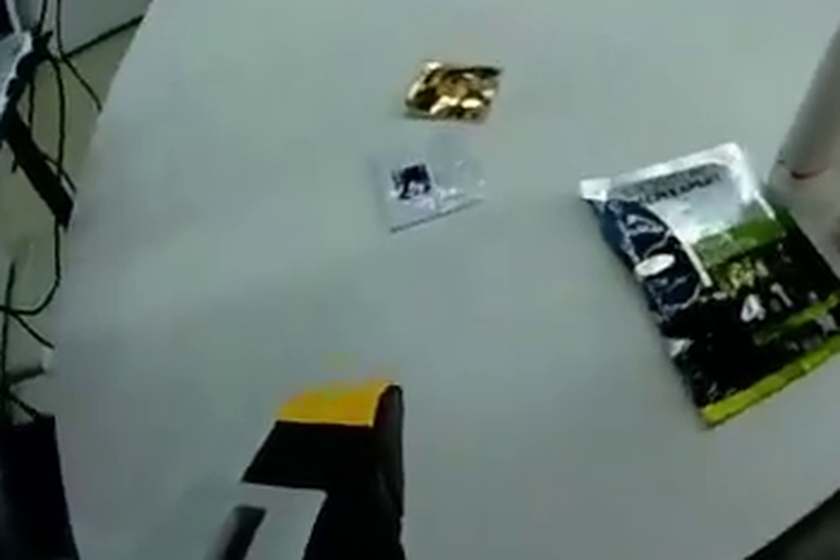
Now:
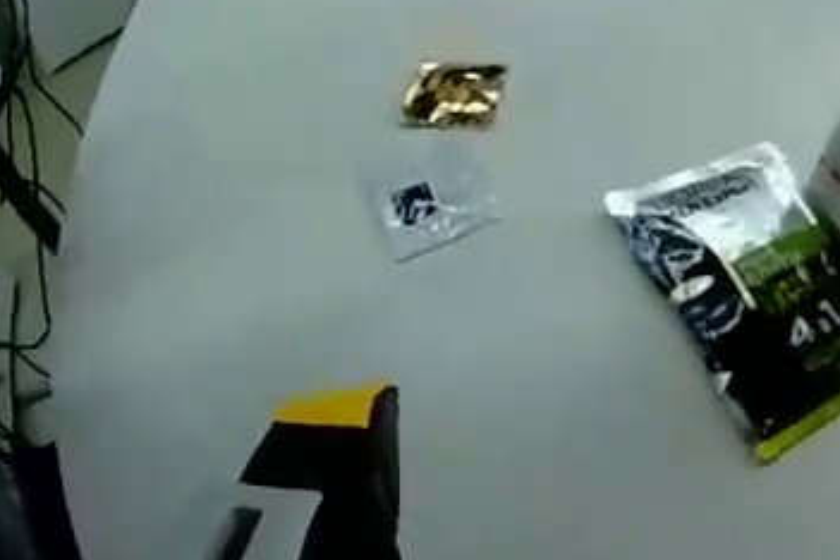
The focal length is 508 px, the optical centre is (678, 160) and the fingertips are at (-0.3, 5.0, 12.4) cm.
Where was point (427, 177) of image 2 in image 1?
[425, 160]
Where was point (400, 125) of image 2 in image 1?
[403, 115]
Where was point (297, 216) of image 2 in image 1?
[304, 191]
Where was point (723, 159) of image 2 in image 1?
[691, 156]
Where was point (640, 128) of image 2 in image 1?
[617, 127]
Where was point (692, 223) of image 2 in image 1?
[658, 209]
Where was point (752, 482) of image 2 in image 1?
[702, 444]
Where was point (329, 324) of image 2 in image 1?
[327, 285]
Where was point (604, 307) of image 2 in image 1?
[576, 282]
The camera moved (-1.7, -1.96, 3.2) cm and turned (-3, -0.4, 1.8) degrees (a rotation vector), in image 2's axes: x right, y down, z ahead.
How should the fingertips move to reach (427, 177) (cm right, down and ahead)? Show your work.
Same point in image 1: (425, 160)
Lens distortion: significant, but it mostly cancels in the depth
Without the rotation = (425, 160) rotated by (3, 0.4, -1.8) degrees = (429, 141)
Parallax in y = 141 − 177 = -36 px
Pixels from centre = 141 − 160 = -19 px
Depth = (focal length × move down − pixels from centre × move ahead) / parallax = (508 × (-1.96) − (-19) × 3.2) / (-36) = (-995.68 − (-60.8)) / (-36) = -934.88 / (-36) = 26.0 cm
Right of the camera ≈ -14.1 cm
Down from the camera ≈ 1.0 cm
Offset = (right, down, depth) − fingertips = (-14.1, 1.0, 26.0) − (-0.3, 5.0, 12.4) = (-13.8, -4.0, 13.6) cm
Is that point where the fingertips would close? no
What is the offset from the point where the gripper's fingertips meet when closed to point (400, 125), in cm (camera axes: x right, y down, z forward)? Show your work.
Same point in image 1: (403, 115)
Lens distortion: significant, but it mostly cancels in the depth
Without the rotation = (403, 115) rotated by (3, 0.4, -1.8) degrees = (404, 97)
Parallax in y = 97 − 125 = -28 px
Pixels from centre = 97 − 160 = -63 px
Depth = (focal length × move down − pixels from centre × move ahead) / parallax = (508 × (-1.96) − (-63) × 3.2) / (-28) = (-995.68 − (-201.6)) / (-28) = -794.08 / (-28) = 28.4 cm
Right of the camera ≈ -17.4 cm
Down from the camera ≈ -2.2 cm
Offset = (right, down, depth) − fingertips = (-17.4, -2.2, 28.4) − (-0.3, 5.0, 12.4) = (-17.1, -7.2, 16.0) cm
Is that point where the fingertips would close? no
